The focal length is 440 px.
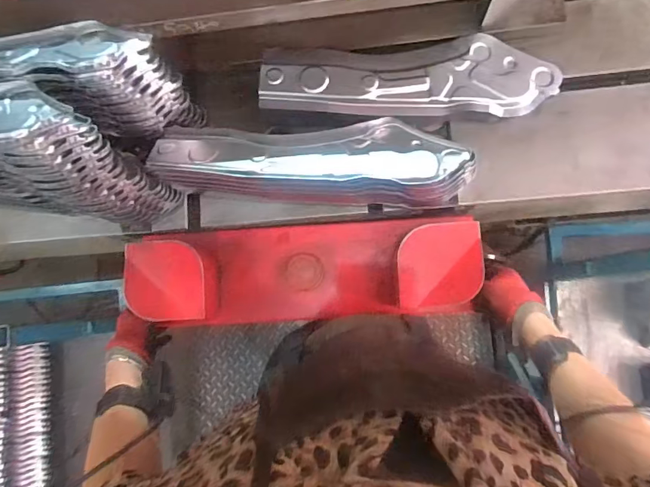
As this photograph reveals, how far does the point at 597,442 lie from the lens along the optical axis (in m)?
0.432

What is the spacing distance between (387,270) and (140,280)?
37.7cm

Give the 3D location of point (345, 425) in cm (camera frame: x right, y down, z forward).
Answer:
(1.4, 12.3, 29.5)

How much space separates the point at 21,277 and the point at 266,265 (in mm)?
1541

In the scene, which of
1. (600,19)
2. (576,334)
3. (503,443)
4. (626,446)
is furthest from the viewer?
(576,334)

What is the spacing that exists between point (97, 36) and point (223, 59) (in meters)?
0.209

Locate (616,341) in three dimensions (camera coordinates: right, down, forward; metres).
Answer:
(0.689, 0.232, 1.031)

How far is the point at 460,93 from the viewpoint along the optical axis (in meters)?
0.646

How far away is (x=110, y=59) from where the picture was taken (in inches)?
21.05

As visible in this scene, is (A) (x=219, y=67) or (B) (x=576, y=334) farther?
(B) (x=576, y=334)

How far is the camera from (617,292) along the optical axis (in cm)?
107.6

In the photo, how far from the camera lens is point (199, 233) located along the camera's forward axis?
741 mm

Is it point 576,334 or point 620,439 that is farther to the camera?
point 576,334

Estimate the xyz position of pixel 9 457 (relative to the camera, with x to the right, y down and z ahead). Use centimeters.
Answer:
(-71.1, 48.3, 98.5)

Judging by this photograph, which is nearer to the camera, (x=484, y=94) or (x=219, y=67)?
(x=484, y=94)

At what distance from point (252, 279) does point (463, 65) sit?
1.505 feet

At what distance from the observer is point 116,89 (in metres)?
0.566

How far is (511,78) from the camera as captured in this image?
652 millimetres

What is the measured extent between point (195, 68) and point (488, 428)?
701mm

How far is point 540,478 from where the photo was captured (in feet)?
0.834

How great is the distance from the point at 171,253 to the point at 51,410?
0.754 m

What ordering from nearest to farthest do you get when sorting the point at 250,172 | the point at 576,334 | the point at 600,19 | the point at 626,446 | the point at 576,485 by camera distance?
the point at 576,485
the point at 626,446
the point at 250,172
the point at 600,19
the point at 576,334

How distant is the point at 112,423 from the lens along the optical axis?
1.675ft
